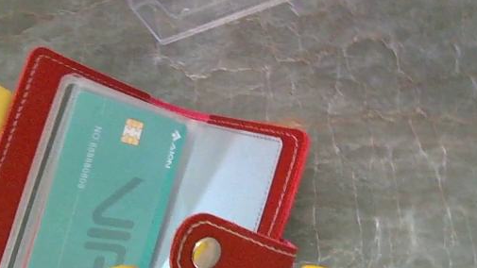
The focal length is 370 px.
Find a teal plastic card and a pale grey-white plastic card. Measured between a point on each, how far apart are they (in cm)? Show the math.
Teal plastic card: pixel (103, 205), depth ≈ 16.3 cm
Pale grey-white plastic card: pixel (225, 181), depth ≈ 16.5 cm
Offset across the image ≈ 5.5 cm
Depth offset = 16.5 − 16.3 = 0.2 cm
Straight-line distance = √(offset across the image² + depth offset²) = √(5.5² + 0.2²) = 5.5 cm
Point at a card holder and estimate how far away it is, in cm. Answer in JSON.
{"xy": [229, 202], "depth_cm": 16.1}
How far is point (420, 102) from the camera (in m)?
0.161
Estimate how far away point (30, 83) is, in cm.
14.3
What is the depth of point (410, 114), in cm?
16.1
